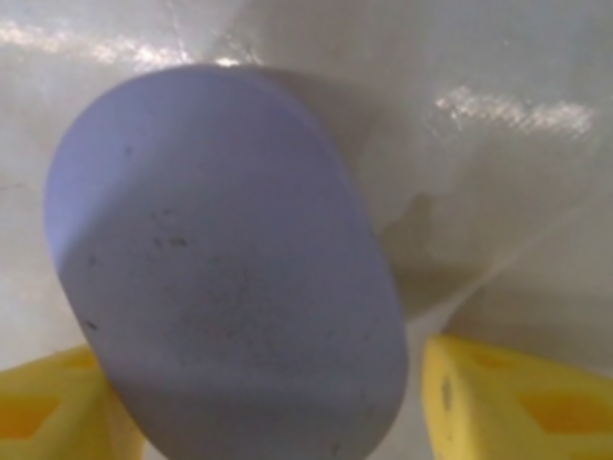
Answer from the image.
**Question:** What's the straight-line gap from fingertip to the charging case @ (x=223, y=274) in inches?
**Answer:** around 1.3 inches

